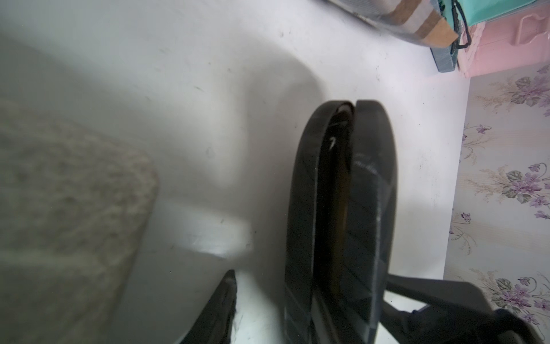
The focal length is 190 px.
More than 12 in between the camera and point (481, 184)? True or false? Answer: true
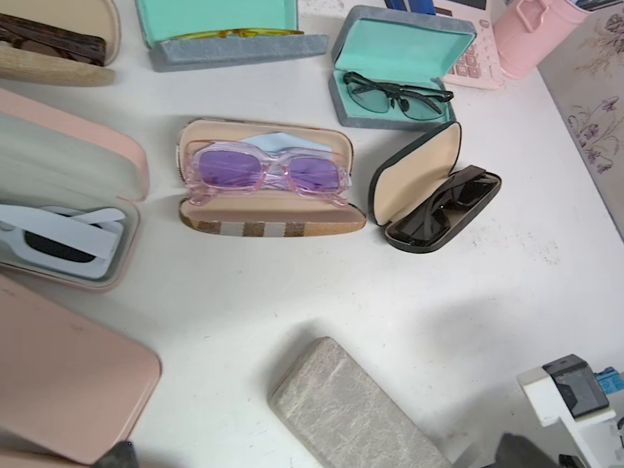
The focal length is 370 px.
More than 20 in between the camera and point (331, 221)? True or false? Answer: false
